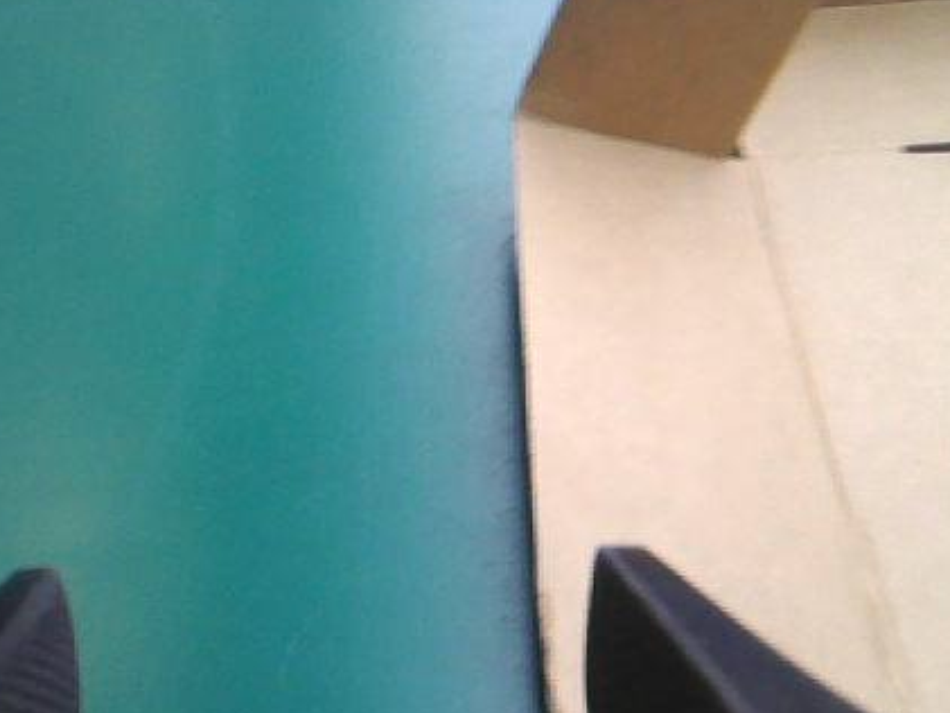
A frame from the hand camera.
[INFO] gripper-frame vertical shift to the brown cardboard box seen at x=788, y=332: 6.0 centimetres down
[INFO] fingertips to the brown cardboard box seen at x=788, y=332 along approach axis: 25.8 centimetres
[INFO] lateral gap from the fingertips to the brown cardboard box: 16.2 centimetres to the right
